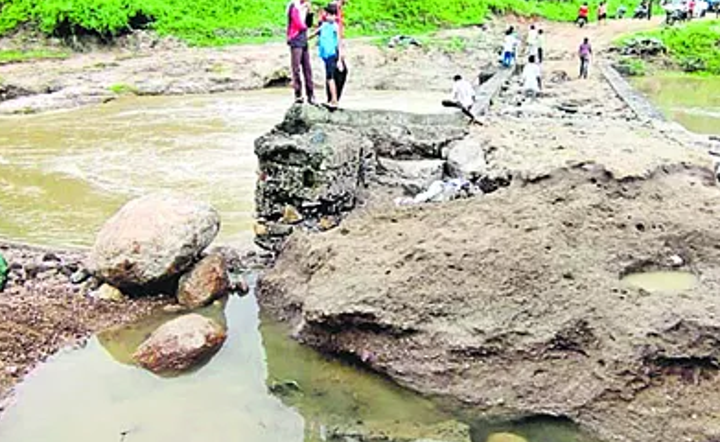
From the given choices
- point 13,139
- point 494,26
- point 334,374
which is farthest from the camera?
point 494,26

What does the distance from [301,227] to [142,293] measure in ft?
5.52

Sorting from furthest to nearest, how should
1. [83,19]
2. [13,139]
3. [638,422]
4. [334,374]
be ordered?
[83,19] > [13,139] > [334,374] > [638,422]

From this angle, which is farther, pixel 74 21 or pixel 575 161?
pixel 74 21

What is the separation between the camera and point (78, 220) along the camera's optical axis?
9.87m

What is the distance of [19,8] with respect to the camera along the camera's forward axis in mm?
28398

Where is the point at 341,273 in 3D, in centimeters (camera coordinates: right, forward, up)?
(-15, 604, -44)

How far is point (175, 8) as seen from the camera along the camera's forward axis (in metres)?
30.5

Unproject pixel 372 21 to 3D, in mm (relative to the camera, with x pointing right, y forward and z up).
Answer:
(618, 32970, 9156)

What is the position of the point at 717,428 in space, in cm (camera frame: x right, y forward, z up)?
(219, 432, -127)

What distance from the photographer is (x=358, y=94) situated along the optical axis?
22.1 metres

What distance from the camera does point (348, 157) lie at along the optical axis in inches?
307

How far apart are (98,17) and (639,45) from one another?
67.6 feet

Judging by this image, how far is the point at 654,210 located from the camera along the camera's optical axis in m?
6.31

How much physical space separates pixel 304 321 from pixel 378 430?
1.34 meters

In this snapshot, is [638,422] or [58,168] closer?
[638,422]

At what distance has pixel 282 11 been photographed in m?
31.8

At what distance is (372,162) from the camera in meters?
8.44

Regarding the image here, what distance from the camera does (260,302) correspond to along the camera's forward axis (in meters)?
6.83

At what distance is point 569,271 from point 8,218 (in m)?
7.83

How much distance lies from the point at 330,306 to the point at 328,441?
113 cm

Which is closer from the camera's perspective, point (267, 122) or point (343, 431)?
point (343, 431)

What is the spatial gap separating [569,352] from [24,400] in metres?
4.00
